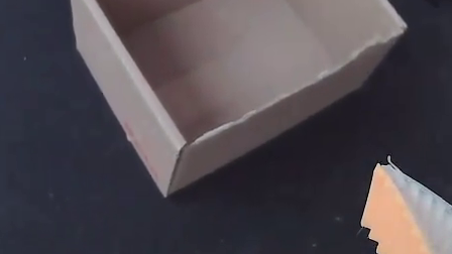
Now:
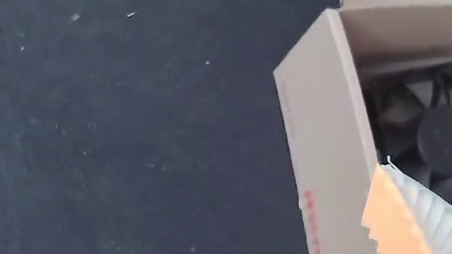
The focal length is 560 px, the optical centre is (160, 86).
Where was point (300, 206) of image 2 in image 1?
[128, 138]
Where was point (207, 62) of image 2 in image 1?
[25, 58]
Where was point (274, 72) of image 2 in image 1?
[76, 47]
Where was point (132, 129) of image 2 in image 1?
out of view
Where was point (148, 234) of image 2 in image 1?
[14, 195]
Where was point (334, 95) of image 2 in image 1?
[96, 33]
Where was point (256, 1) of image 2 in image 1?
[53, 2]
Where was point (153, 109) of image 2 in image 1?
out of view
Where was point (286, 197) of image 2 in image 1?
[114, 135]
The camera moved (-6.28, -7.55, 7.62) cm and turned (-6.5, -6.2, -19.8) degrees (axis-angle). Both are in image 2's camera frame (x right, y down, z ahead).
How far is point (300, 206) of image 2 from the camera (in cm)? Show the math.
Same point in image 1: (128, 138)
Lens distortion: too large to triangulate
Estimated depth ≈ 29.6 cm
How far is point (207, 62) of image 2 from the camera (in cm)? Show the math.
Same point in image 1: (25, 58)
Lens distortion: small
Corrected for the turn = (25, 58) rotated by (6.5, 6.2, 19.8) degrees = (113, -38)
Disparity in y = -38 − 62 = -100 px
Pixels from centre = -38 − 86 = -124 px
Depth = (focal length × move down − pixels from centre × move ahead) / disparity = (560 × (-7.55) − (-124) × 7.62) / (-100) = (-4228 − (-944.88)) / (-100) = -3283.12 / (-100) = 32.8 cm
